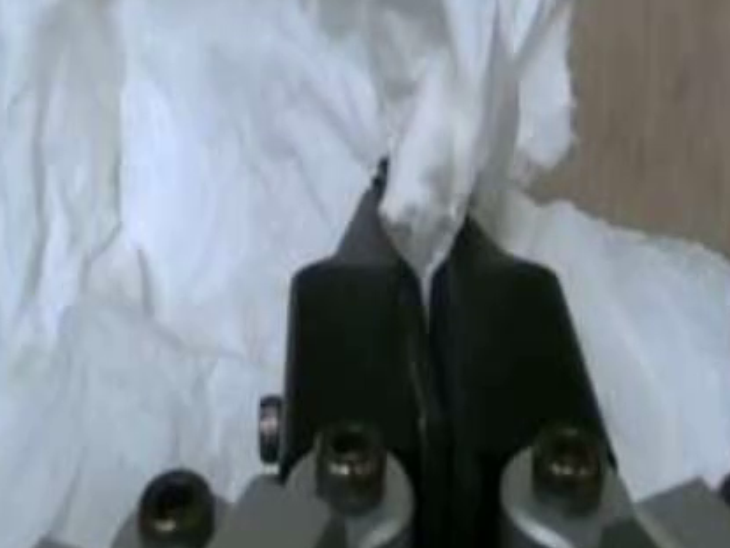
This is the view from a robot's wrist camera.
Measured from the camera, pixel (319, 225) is 15.6 centimeters away.
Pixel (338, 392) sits 10.8 centimeters from the camera.
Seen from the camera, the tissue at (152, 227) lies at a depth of 16.9 centimeters.
